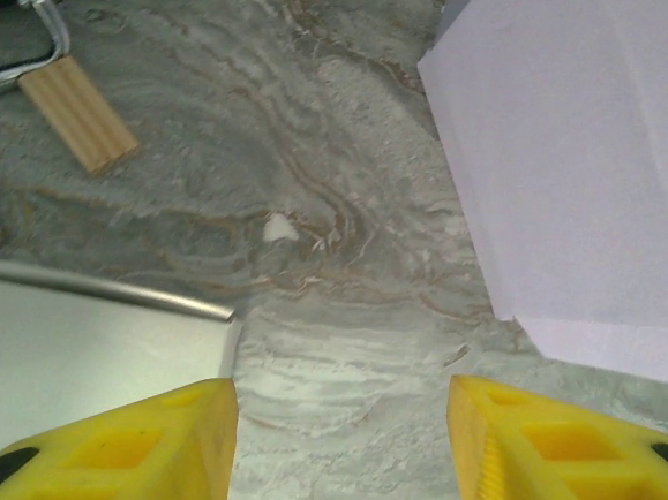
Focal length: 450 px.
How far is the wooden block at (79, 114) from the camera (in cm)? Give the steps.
Actual size ≈ 6.1 cm
Opposite edges: (42, 67), (116, 160)
Apparent size = √((116 − 42)² + (160 − 67)²) = 119 px
Depth = focal length × actual size / apparent size = 450 × 6.1 / 119 = 23.1 cm
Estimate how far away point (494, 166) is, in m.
0.281
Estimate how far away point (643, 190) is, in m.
0.185
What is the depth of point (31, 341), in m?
0.196
